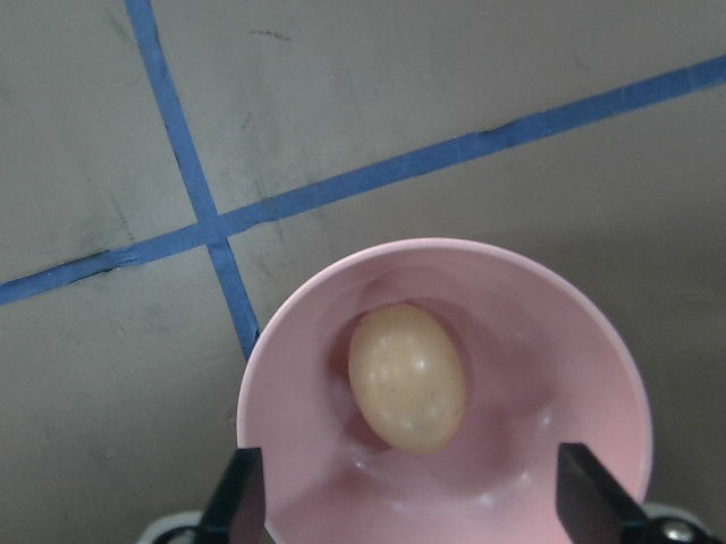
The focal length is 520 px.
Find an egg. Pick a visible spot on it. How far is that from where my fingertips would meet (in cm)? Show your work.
Where the fingertips would meet: pixel (406, 462), depth ≈ 16.0 cm
Egg: pixel (404, 365), depth ≈ 19.3 cm
Forward = object depth - fingertip depth = 19.3 - 16.0 = 3.3 cm
Right of the fingertips ≈ 0.2 cm
Down from the fingertips ≈ -2.4 cm
Straight-line distance = √(forward² + right² + down²) = √(3.3² + 0.2² + (-2.4)²) = 4.1 cm
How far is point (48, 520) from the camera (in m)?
0.26
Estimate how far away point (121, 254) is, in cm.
24.0
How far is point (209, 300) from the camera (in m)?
0.24
